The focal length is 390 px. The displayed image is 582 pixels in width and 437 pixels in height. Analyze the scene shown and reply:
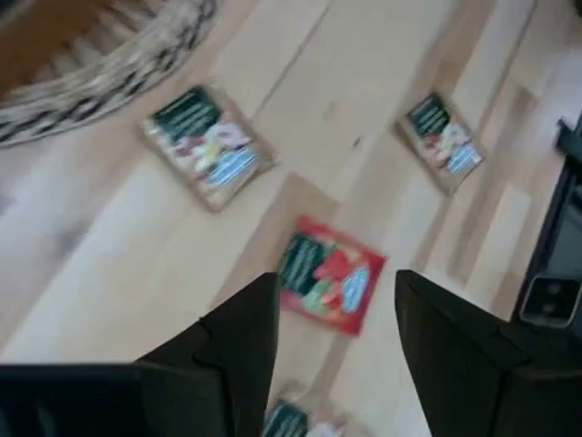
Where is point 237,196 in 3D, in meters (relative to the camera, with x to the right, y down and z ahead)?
(-0.037, -0.016, 0.275)

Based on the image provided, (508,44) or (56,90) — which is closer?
(56,90)

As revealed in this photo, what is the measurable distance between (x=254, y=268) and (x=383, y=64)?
0.201 meters

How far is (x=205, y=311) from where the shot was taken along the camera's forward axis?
25.9cm

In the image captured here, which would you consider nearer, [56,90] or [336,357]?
[56,90]

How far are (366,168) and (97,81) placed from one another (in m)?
0.197

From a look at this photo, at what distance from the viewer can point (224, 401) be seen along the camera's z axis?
0.194ft

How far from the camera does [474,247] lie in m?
0.334

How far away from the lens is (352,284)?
28.9cm

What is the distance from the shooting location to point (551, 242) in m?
0.363

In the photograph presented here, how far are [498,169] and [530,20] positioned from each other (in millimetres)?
172

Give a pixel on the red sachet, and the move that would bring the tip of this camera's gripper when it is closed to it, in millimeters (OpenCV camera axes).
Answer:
(331, 273), offset (16, 20, 176)

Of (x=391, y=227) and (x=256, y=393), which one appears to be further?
(x=391, y=227)

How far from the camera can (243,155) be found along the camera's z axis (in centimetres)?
27.2

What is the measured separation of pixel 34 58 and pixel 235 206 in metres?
0.148

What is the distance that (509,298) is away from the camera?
0.339 metres

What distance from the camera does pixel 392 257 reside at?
1.008 ft

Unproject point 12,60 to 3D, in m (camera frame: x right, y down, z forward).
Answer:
(-0.159, -0.091, 0.229)
